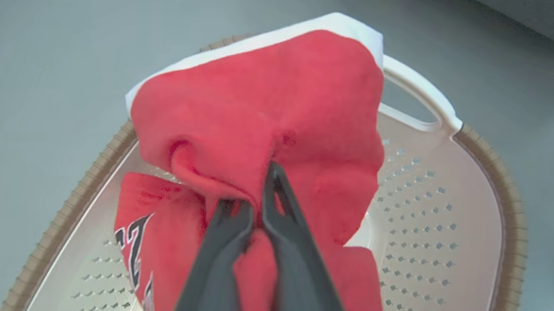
Give the depth of the basket near (448, 269) relative to the camera.
Options: 8.9 in | 37.7 in | 4.3 in | 18.3 in
8.9 in
How much distance separates the camera from point (192, 6)?
Options: 7.8 in | 15.9 in | 11.1 in
15.9 in
Depth reading at point (458, 127)?
Options: 2.8 in | 13.5 in | 4.7 in | 7.9 in
7.9 in
What's the length of the vector from point (38, 191) to the basket near (448, 269)?
Options: 8.4 in | 14.9 in | 4.7 in
14.9 in
What's the depth of point (38, 191) in this frame?
Options: 13.2 in | 6.8 in
13.2 in
Do you think point (148, 10) or point (128, 151) is closer to the camera?
Options: point (128, 151) | point (148, 10)
point (128, 151)
